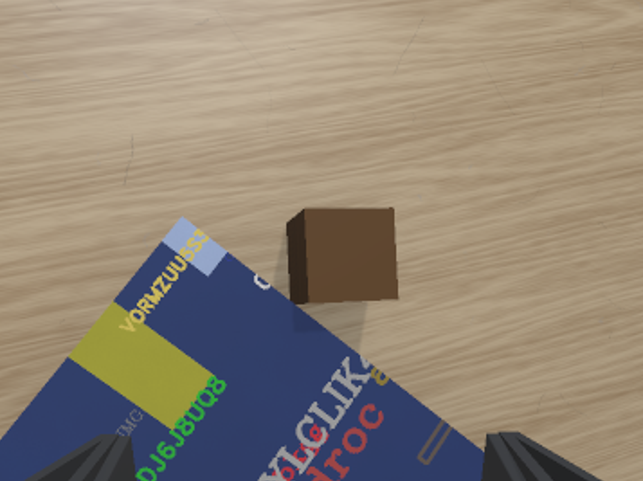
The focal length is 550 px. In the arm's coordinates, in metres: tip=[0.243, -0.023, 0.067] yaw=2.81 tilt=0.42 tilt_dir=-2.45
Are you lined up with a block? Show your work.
Block: pixel (343, 254)
Spot straight below the gripper: (234, 375)
Offset right in the picture ≈ 0.042 m
Offset up in the picture ≈ 0.048 m
Picture right, in the arm's axes = (cos(yaw), sin(yaw)) = (cos(2.81), sin(2.81)) = (-0.946, 0.326)
Picture up, in the arm's axes = (-sin(yaw), cos(yaw)) = (-0.326, -0.946)
Move = offset right × picture right + offset up × picture up = 0.042 × (-0.946, 0.326) + 0.048 × (-0.326, -0.946) = (-0.055, -0.032) m
Goal = tip + move = (0.243, -0.023) + (-0.055, -0.032) = (0.188, -0.055) m
Length of the move = √((-0.055)² + (-0.032)²) = 0.064 m
Lined up (within 0.02 m)? 0.064 ≥ 0.02, so no
